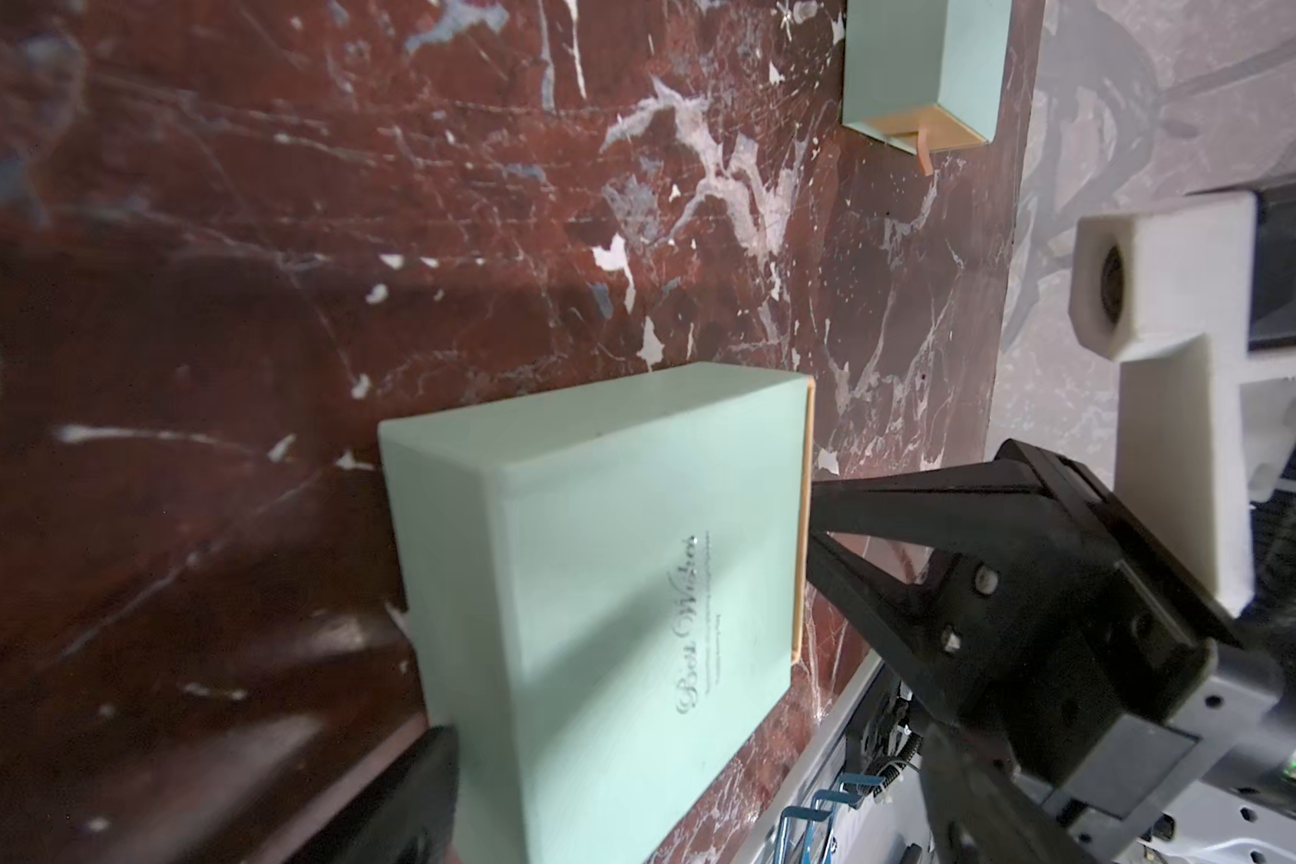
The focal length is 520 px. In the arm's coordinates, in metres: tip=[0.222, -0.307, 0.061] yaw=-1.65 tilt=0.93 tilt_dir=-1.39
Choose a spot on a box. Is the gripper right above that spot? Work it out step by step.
Box: at (632, 623)
Where the gripper would land: (641, 721)
Gap right in the picture ~ -0.002 m
Gap up in the picture ~ 0.021 m
Picture right, in the arm's axes = (cos(yaw), sin(yaw)) = (cos(-1.65), sin(-1.65)) = (-0.079, -0.997)
Picture up, in the arm's axes = (-sin(yaw), cos(yaw)) = (0.997, -0.079)
Move = gap right * picture right + gap up * picture up = -0.002 * (-0.079, -0.997) + 0.021 * (0.997, -0.079) = (0.021, 0.000) m
New position = tip + move = (0.222, -0.307) + (0.021, 0.000) = (0.243, -0.307) m
Length of the move = sqrt(0.021**2 + 0.000**2) = 0.021 m
Lined up (within 0.02 m)? 0.021 >= 0.02, so no
